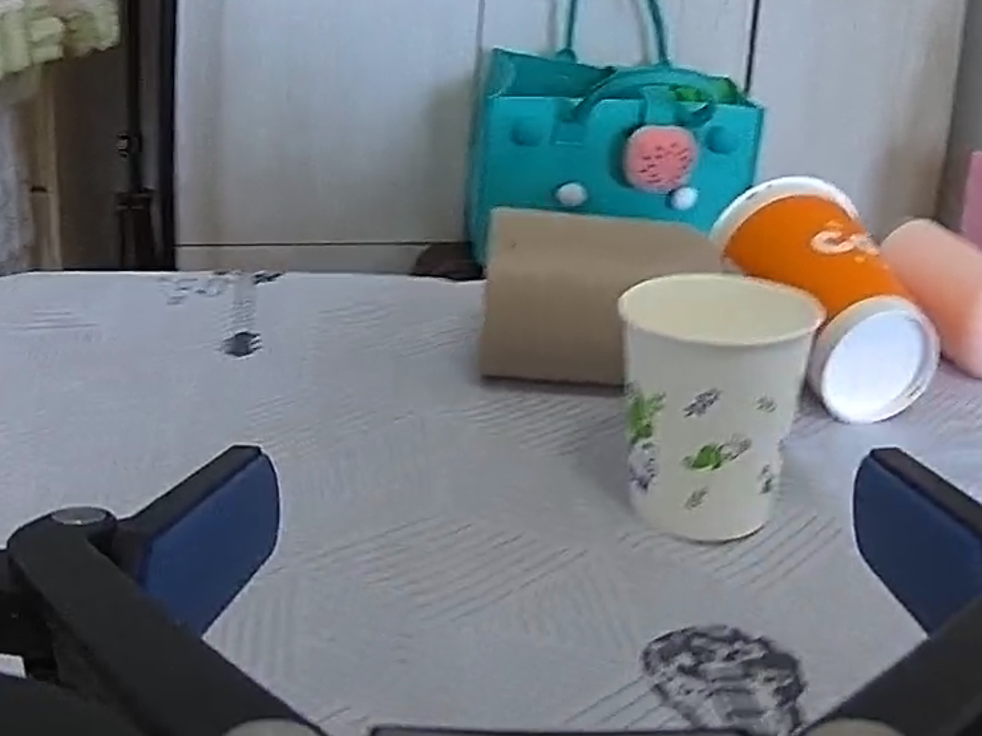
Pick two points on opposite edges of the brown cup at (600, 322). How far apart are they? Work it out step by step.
Actual size ≈ 7.5 cm
Endpoints: (595, 387), (610, 216)
Apparent size = √((610 - 595)² + (387 - 216)²) = 172 px
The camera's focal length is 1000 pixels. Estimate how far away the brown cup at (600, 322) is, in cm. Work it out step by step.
Depth = focal length · actual size / apparent size = 1000 · 7.5 / 172 = 43.6 cm
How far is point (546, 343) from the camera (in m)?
0.420
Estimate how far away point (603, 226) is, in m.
0.441
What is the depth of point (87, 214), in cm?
122.9
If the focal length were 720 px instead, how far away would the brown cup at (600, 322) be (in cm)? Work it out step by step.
Depth = focal length · actual size / apparent size = 720 · 7.5 / 172 = 31.4 cm
